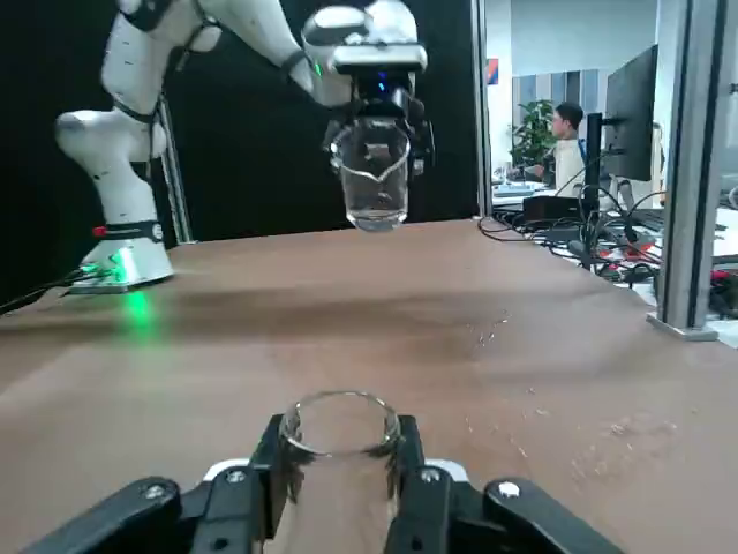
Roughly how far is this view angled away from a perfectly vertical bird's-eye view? About 76°
